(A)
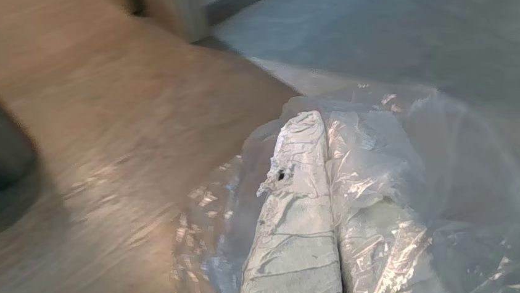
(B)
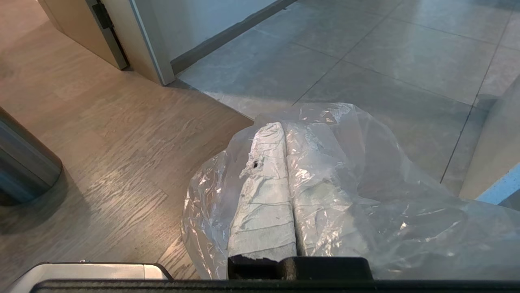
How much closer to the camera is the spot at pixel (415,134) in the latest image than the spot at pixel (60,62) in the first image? 0.27 meters.
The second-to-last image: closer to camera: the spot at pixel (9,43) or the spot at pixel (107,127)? The spot at pixel (107,127).
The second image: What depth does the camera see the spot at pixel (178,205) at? 0.86 meters.
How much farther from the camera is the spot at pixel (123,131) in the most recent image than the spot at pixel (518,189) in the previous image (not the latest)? 0.25 meters.
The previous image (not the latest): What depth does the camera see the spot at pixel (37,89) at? 1.22 meters.
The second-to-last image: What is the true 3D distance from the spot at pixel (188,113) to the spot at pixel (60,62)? 0.50 meters.
